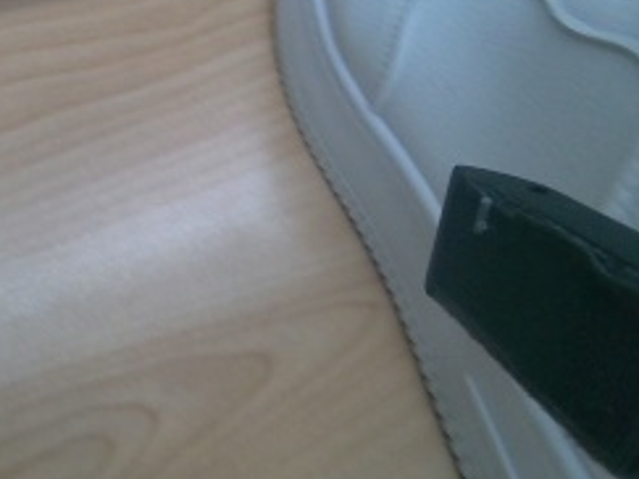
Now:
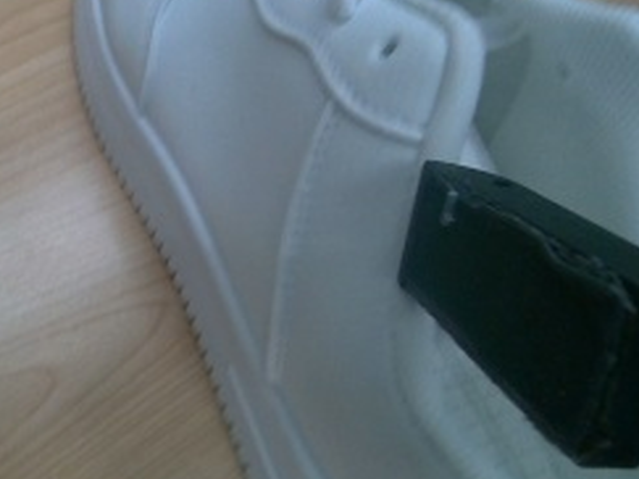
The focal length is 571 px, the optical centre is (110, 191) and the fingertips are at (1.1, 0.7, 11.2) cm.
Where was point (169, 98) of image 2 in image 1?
[419, 97]
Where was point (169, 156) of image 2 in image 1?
[411, 156]
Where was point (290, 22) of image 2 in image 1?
[603, 25]
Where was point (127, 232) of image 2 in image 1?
[336, 230]
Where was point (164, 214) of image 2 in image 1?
[389, 215]
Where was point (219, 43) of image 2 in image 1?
[492, 44]
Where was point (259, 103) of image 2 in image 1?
[547, 108]
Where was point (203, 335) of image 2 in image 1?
[420, 342]
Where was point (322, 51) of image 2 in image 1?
out of view
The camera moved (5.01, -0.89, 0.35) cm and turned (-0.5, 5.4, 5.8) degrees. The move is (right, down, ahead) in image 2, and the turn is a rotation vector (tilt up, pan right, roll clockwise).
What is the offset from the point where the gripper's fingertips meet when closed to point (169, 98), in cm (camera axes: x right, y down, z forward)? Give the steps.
In image 1: (419, 97)
Lens distortion: small
Without the rotation = (419, 97) rotated by (0.5, -5.4, -5.8) degrees = (342, 69)
Disparity in x = 342 - 169 = 173 px
Pixels from centre = 342 - 110 = 232 px
Depth = (focal length * move right - pixels from centre * move ahead) / disparity = (571 * 5.01 - 232 * 0.35) / 173 = (2860.71 - 81.2) / 173 = 2779.51 / 173 = 16.1 cm
Right of the camera = (x - centre x) * depth / focal length = (169 - 110) * 16.1 / 571 = 1.7 cm
Down from the camera = (y - centre y) * depth / focal length = (98 - 191) * 16.1 / 571 = -2.6 cm
From the fingertips = (right, down, depth) - fingertips = (1.7, -2.6, 16.1) - (1.1, 0.7, 11.2) = (0.6, -3.3, 4.9) cm
Between the fingers? no
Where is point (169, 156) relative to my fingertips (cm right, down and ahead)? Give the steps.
In image 1: (411, 156)
Lens distortion: small
Without the rotation = (411, 156) rotated by (0.5, -5.4, -5.8) degrees = (341, 126)
Disparity in x = 341 - 169 = 172 px
Pixels from centre = 341 - 110 = 231 px
Depth = (focal length * move right - pixels from centre * move ahead) / disparity = (571 * 5.01 - 231 * 0.35) / 172 = (2860.71 - 80.85) / 172 = 2779.86 / 172 = 16.2 cm
Right of the camera = (x - centre x) * depth / focal length = (169 - 110) * 16.2 / 571 = 1.7 cm
Down from the camera = (y - centre y) * depth / focal length = (156 - 191) * 16.2 / 571 = -1.0 cm
From the fingertips = (right, down, depth) - fingertips = (1.7, -1.0, 16.2) - (1.1, 0.7, 11.2) = (0.6, -1.7, 5.0) cm
Between the fingers? no
